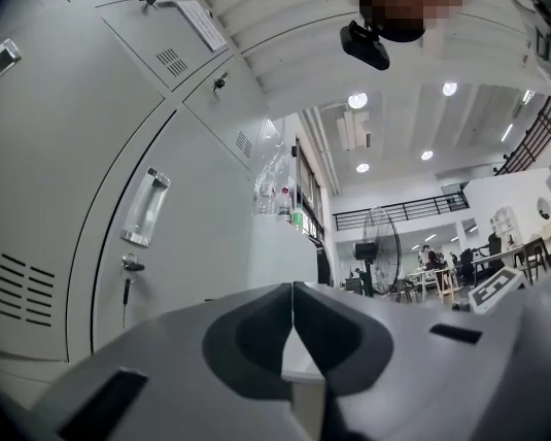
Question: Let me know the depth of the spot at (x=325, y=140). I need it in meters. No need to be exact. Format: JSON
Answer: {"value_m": 4.53}

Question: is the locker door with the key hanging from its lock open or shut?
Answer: shut

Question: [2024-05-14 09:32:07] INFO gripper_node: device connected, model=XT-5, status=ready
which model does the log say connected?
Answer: The log says model XT-5 connected.

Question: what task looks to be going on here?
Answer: The gripper is next to some grey lockers, maybe to open one, but the exact task isn't clear.

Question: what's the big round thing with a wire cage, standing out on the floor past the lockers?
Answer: a large standing fan

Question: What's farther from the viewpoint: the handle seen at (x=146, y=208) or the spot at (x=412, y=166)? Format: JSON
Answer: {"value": "spot at (x=412, y=166)"}

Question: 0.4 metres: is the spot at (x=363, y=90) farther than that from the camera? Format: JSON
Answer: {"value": true}

